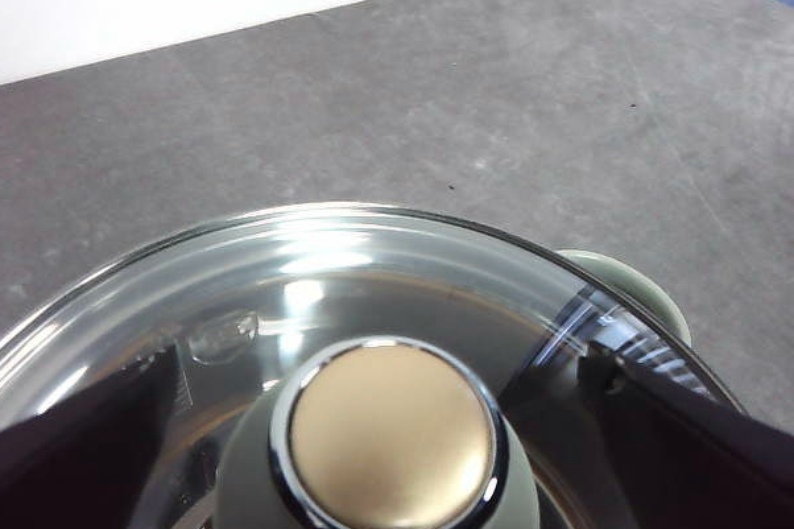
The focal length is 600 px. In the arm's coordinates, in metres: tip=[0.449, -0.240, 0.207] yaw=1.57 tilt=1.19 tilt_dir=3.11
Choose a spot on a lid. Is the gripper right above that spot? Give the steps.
Lid: at (249, 293)
Going straight down, the gripper lands at: (381, 363)
Offset right in the picture ≈ -0.042 m
Offset up in the picture ≈ 0.061 m
Picture right, in the arm's axes = (cos(yaw), sin(yaw)) = (cos(1.57), sin(1.57)) = (0.001, 1.000)
Picture up, in the arm's axes = (-sin(yaw), cos(yaw)) = (-1.000, 0.001)
Move = offset right × picture right + offset up × picture up = -0.042 × (0.001, 1.000) + 0.061 × (-1.000, 0.001) = (-0.061, -0.042) m
New position = tip + move = (0.449, -0.240) + (-0.061, -0.042) = (0.388, -0.282) m
Distance to move = √((-0.061)² + (-0.042)²) = 0.074 m
Lined up (within 0.02 m)? 0.074 ≥ 0.02, so no
